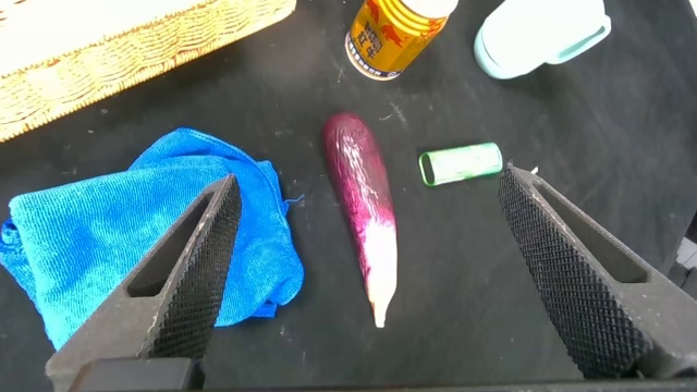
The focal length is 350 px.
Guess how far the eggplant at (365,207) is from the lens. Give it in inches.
About 10.6 inches.
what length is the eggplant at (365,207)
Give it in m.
About 0.149 metres.
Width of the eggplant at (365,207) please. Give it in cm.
About 3.5 centimetres.
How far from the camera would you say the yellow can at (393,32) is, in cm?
About 28.2 centimetres.
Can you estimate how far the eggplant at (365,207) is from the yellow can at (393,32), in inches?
About 5.6 inches.
